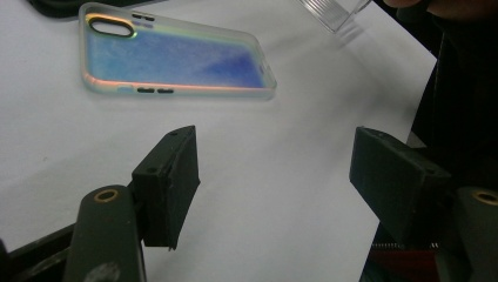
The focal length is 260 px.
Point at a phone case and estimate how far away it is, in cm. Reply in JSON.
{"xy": [173, 56], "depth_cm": 20.4}
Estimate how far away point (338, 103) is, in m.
0.273
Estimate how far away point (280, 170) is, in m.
0.195
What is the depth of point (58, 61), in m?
0.160
